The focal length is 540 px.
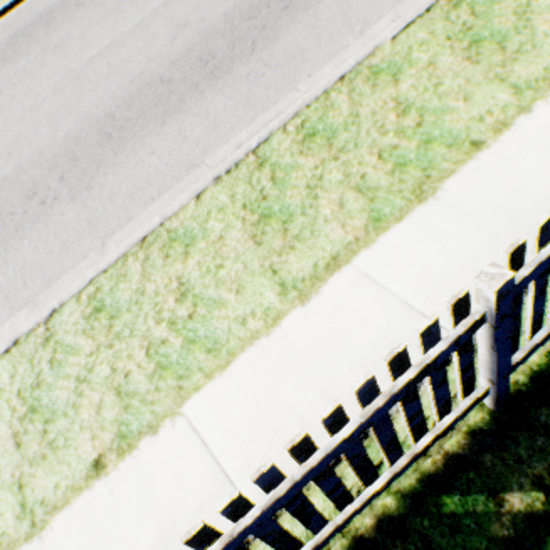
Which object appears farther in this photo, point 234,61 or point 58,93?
point 58,93

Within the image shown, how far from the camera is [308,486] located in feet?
10.9

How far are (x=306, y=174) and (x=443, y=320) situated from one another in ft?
6.85

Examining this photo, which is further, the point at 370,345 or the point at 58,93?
the point at 58,93

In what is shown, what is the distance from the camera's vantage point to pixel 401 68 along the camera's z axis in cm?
570

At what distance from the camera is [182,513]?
347 cm

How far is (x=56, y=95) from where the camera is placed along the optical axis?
332 inches

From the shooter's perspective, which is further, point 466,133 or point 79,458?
point 466,133

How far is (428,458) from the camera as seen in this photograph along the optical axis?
3.29 metres

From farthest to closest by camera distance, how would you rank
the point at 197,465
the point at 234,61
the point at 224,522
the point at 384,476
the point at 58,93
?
the point at 58,93, the point at 234,61, the point at 197,465, the point at 224,522, the point at 384,476

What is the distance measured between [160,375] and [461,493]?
2.40m

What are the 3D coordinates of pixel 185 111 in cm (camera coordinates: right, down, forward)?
(-110, -194, 685)

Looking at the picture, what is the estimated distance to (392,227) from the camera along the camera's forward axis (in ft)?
14.6

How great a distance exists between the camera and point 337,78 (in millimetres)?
5978

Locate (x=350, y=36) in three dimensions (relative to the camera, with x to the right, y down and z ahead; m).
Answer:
(0.86, -2.69, 6.61)

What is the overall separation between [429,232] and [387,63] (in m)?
2.38

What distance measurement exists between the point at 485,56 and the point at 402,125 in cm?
105

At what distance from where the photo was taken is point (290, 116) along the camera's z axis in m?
5.84

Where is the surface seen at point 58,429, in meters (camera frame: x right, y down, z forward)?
(-1.80, 1.29, 4.27)

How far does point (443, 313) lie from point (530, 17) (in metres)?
3.39

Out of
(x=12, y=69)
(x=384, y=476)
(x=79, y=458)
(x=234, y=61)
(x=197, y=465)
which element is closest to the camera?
(x=384, y=476)

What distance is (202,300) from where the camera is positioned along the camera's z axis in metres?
4.64

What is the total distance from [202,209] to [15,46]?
726 cm
